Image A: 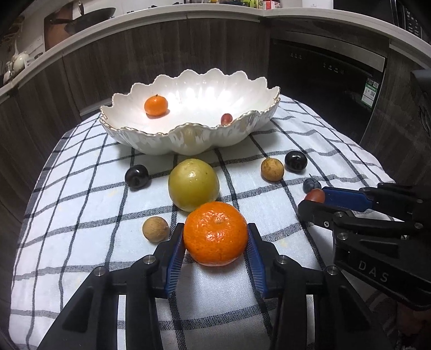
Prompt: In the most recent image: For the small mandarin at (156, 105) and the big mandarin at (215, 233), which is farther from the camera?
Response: The small mandarin

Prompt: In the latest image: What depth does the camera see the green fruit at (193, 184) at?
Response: 13.9 centimeters

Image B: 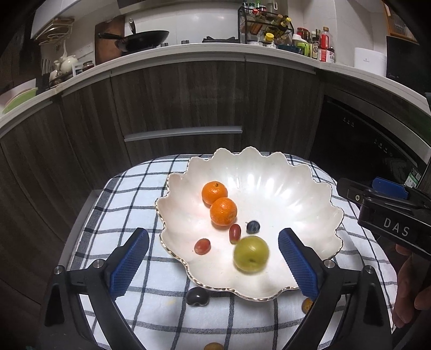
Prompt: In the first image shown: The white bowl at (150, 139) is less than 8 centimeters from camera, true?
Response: No

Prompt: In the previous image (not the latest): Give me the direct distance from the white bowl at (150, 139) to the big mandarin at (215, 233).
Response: 11.3 centimeters

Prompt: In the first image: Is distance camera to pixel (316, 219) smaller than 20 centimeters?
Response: Yes

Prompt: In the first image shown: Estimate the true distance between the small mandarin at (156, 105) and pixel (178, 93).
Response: 8.4 centimeters

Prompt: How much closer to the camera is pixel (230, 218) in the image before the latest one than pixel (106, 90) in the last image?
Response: 44.2 centimeters

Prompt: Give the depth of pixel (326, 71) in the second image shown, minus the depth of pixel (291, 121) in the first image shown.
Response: 22.2 centimeters

